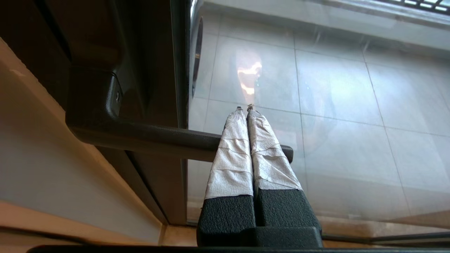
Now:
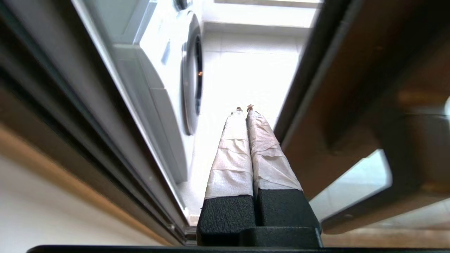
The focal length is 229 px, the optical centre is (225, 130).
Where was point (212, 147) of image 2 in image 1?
hidden
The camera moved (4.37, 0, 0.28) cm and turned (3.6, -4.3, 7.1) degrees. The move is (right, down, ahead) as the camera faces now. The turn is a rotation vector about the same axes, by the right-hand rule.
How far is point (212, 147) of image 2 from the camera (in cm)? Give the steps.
In image 1: hidden, so can't triangulate
Depth by eye ≈ 159.3 cm
